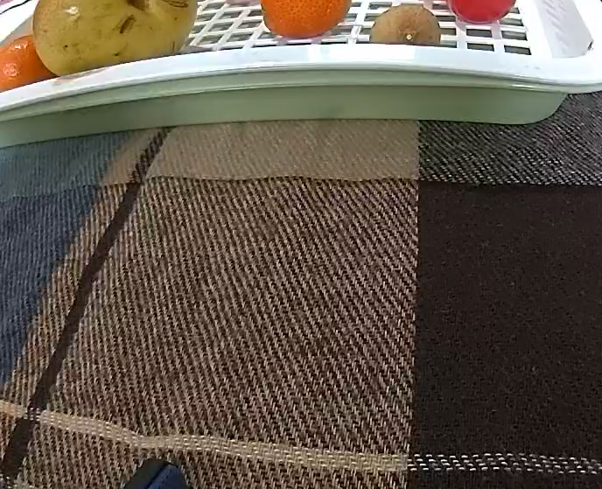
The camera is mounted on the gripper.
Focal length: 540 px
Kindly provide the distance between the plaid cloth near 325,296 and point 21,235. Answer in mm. 124 mm.
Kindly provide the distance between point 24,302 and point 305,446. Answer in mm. 108 mm.
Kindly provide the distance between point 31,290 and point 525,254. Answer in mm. 156 mm.
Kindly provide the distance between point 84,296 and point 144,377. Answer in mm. 40 mm.
